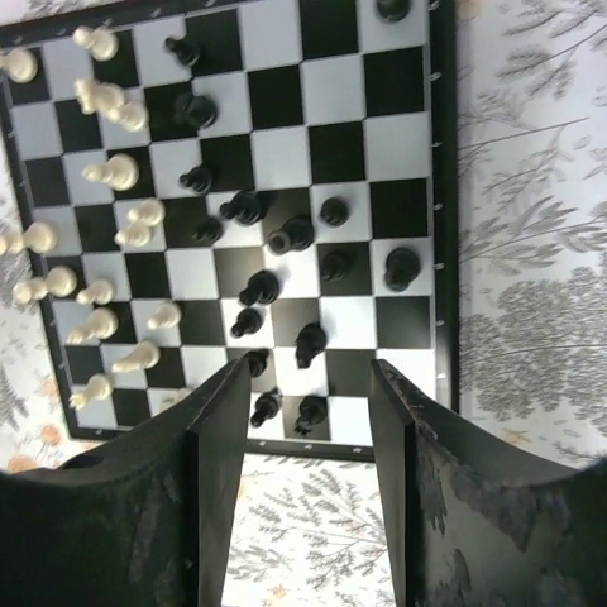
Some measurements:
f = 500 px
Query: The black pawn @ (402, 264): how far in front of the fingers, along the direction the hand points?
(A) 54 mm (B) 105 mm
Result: B
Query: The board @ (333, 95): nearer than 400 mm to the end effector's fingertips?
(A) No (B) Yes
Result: B
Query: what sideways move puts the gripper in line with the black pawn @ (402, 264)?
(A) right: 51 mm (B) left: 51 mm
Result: A
